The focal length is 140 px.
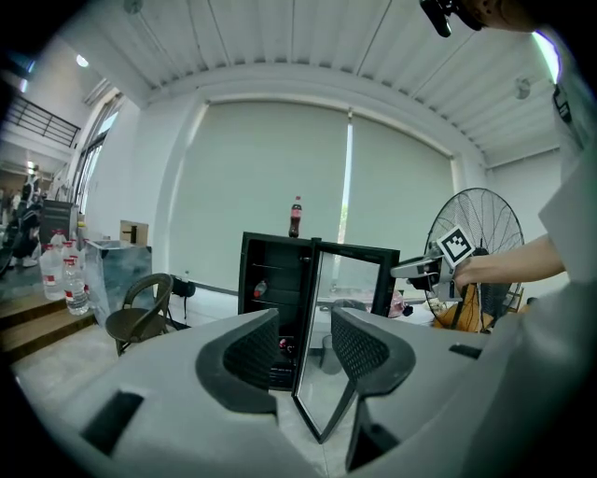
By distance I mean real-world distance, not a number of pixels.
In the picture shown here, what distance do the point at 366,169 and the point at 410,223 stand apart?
2.521 ft

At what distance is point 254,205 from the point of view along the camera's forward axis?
1243 millimetres

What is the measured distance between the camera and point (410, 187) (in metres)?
1.32

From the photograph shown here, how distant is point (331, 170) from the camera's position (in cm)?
127.4

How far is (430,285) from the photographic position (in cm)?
27.2

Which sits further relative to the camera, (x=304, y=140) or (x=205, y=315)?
(x=304, y=140)

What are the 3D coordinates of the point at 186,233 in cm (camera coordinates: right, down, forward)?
(-118.6, -5.4, 120.2)

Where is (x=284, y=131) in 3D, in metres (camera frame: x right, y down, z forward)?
(-0.190, -1.105, 1.234)

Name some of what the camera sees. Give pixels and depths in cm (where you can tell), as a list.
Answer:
- door [328, 280]
- fridge [270, 279]: 97.1 cm

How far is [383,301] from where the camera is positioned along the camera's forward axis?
0.30 metres

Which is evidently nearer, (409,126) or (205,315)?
(205,315)

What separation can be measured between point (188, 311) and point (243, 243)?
1.05 metres

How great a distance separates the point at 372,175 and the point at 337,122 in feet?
2.30

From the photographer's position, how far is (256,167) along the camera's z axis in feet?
4.04

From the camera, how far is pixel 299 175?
125.9 centimetres

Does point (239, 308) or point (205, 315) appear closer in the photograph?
point (239, 308)

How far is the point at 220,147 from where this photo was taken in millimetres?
1200

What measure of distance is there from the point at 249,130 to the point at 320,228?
4.155 ft
